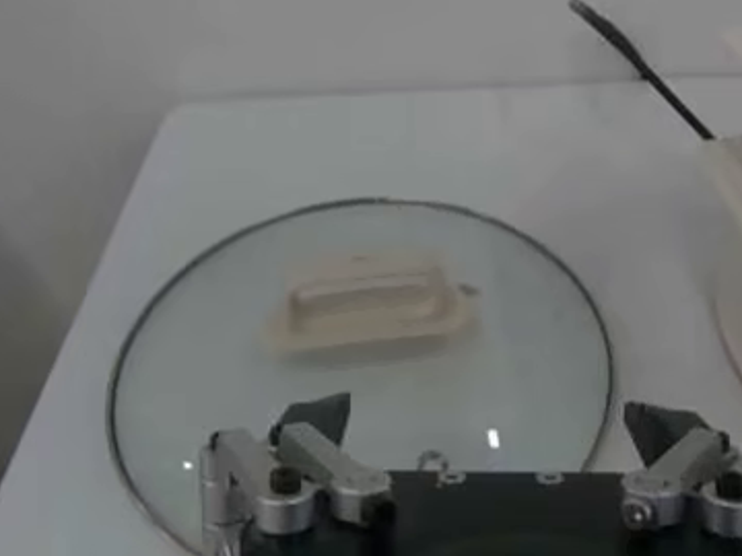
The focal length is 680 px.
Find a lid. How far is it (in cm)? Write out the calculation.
Pixel: (392, 301)
Opposite edges: (107, 412), (594, 305)
Size in the image = sqrt((594 - 107)**2 + (412 - 305)**2) = 499 px
Real size ~ 27.9 cm
Depth = focal length * real size / size in the image = 680 * 27.9 / 499 = 38.0 cm
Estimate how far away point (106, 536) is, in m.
0.308
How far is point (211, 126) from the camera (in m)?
0.575
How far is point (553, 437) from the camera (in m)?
0.341
